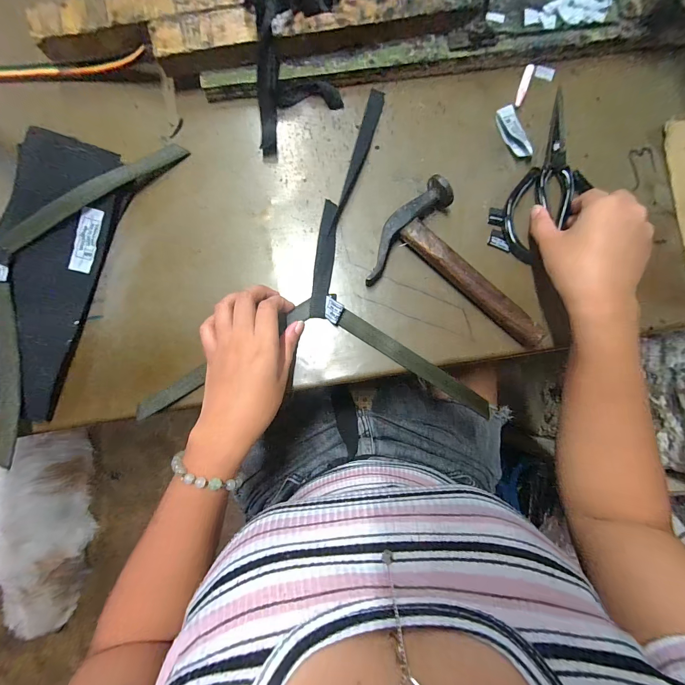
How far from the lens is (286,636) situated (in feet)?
0.509

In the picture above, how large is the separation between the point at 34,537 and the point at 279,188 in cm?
125.7

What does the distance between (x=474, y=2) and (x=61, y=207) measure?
1.491ft

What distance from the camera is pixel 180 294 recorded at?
0.318m

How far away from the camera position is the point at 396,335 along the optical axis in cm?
31.9

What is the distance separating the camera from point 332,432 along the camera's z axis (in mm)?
454

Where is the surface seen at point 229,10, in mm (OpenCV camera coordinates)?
(-109, -321, 305)

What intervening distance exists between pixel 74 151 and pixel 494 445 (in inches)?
24.56

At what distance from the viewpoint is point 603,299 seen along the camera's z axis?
0.246 m

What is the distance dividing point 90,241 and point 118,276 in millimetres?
41

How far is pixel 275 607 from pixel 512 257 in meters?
0.350

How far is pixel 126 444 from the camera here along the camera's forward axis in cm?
105.0

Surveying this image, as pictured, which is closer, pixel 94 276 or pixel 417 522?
pixel 417 522

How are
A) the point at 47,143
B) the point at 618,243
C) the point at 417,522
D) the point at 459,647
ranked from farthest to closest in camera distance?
the point at 47,143 → the point at 618,243 → the point at 417,522 → the point at 459,647

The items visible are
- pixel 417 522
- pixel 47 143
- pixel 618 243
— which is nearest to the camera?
pixel 417 522

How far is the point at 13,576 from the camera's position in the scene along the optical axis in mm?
889

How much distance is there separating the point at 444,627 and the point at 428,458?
0.902 ft

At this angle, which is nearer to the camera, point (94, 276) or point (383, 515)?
point (383, 515)

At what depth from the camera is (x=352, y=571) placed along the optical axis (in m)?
0.183

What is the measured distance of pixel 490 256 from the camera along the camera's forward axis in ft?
1.092

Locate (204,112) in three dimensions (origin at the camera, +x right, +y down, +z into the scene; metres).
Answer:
(-0.151, -0.250, 0.343)

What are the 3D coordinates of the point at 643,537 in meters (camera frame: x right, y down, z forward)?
(0.233, 0.151, 0.244)

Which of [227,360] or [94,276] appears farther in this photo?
[94,276]
